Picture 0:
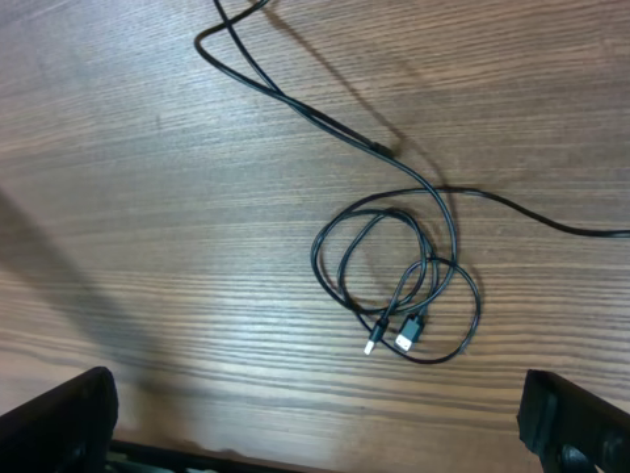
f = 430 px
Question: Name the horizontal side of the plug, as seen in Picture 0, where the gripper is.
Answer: left

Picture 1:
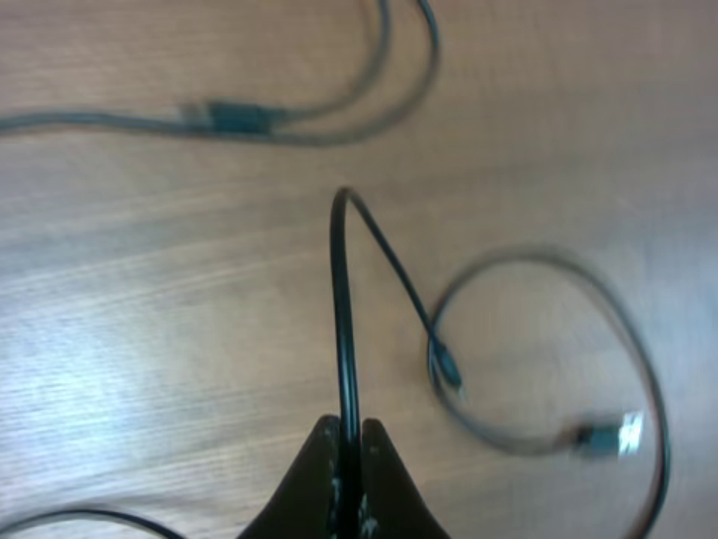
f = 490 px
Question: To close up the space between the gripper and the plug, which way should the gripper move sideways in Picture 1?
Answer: right

